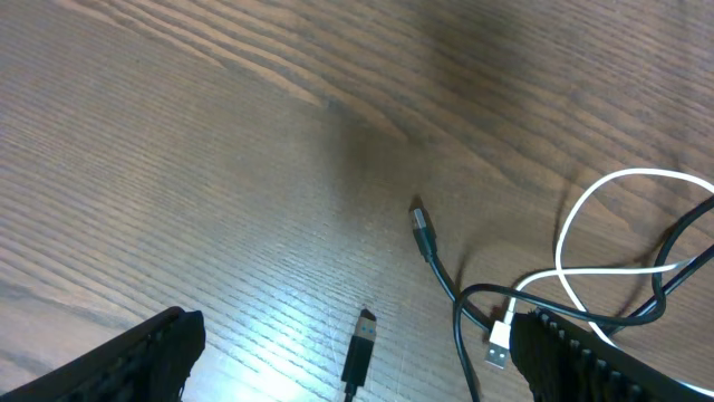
How far does the camera sit from the spot at pixel <78, 261>? [centimeters]
Answer:
24.6 centimetres
What's the depth to the spot at pixel <267, 91>? [centimeters]
Answer:
25.0 centimetres
What's the range from the camera to the spot at pixel <201, 58>? [centimeters]
Answer:
25.2 centimetres
What depth does the camera see the spot at pixel <552, 144> at? [centimeters]
Answer:
24.6 centimetres
What depth would a depth sensor at the camera report for the spot at pixel <186, 225>? [centimeters]
Answer:
24.6 centimetres
Please tell me the depth of the spot at pixel <128, 18> as seen from the camera. [centimeters]
Answer:
25.4 centimetres
How far apart, point to point, are the spot at pixel <186, 225> and the spot at pixel <267, 91>? [centimeters]
Answer:
10.7 centimetres
How far is the spot at pixel <201, 58> to the spot at pixel <78, 261>? [centimeters]
Answer:
16.4 centimetres
